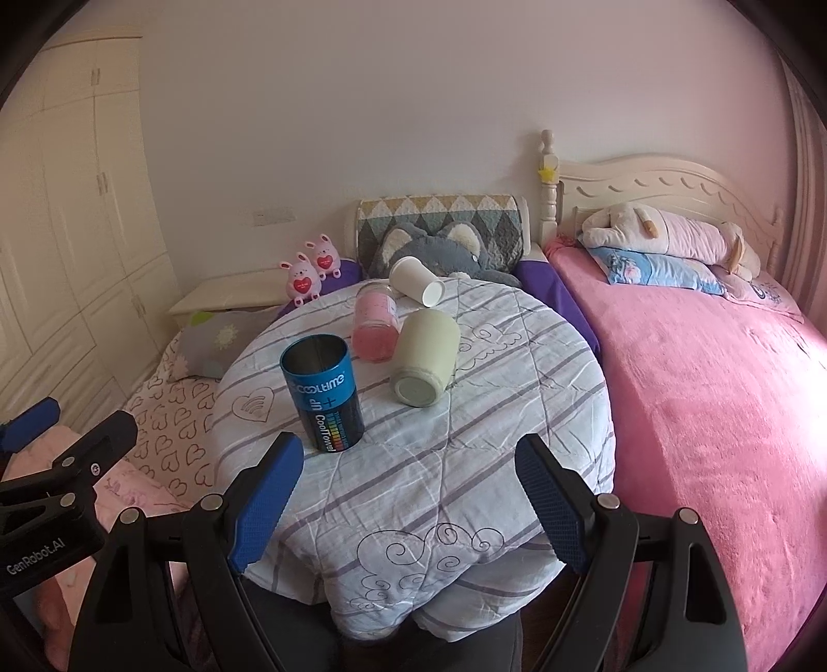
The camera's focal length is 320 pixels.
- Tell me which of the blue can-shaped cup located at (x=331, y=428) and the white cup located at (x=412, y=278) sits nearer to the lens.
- The blue can-shaped cup
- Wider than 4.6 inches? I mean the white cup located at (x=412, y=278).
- No
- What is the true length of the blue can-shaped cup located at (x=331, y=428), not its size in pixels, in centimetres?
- 11.9 centimetres
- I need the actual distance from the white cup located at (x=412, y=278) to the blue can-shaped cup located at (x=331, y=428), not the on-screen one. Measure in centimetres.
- 33.6 centimetres
